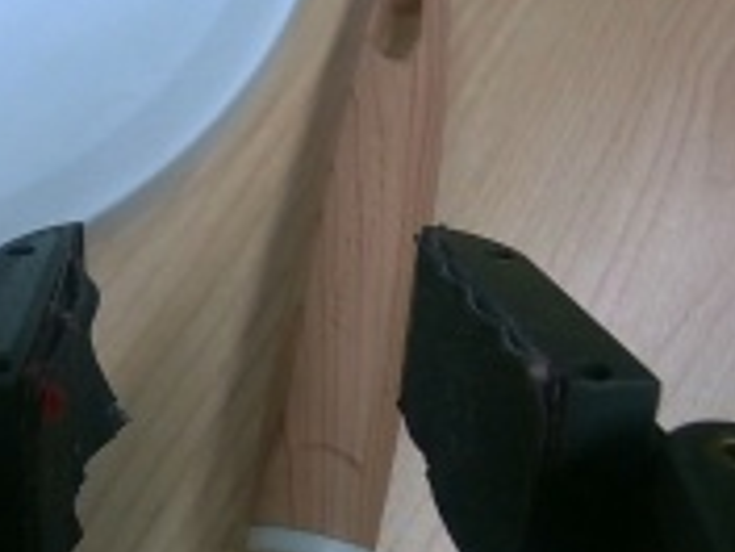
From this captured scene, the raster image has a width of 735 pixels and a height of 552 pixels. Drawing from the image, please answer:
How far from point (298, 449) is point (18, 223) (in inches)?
2.64

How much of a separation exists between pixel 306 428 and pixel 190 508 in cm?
3.3

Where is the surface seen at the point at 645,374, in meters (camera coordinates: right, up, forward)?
(0.022, -0.008, 0.080)

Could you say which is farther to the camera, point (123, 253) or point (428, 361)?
point (123, 253)

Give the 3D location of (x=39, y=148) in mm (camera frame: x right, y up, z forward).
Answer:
(-64, 25, 168)

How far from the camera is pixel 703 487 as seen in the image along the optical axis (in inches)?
2.86

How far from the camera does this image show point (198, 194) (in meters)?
0.182

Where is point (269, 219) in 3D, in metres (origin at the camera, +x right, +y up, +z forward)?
(-0.020, 0.011, 0.184)

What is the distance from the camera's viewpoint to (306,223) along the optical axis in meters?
0.185

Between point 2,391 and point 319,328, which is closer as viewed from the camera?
point 2,391

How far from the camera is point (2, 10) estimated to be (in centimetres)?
17.4

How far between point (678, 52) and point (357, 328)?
10.3cm

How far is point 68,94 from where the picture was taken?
0.565ft

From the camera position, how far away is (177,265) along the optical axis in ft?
0.581

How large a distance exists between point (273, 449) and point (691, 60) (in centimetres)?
12.7

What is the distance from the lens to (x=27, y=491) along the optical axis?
0.073m

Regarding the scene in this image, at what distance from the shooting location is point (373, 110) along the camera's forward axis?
0.576ft

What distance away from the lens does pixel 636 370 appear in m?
0.081

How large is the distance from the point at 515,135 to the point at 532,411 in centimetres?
12.7

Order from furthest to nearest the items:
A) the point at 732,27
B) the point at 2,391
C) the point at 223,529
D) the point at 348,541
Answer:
the point at 732,27
the point at 223,529
the point at 348,541
the point at 2,391

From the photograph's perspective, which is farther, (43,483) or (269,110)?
(269,110)

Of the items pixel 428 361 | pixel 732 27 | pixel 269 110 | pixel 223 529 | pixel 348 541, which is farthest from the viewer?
pixel 732 27
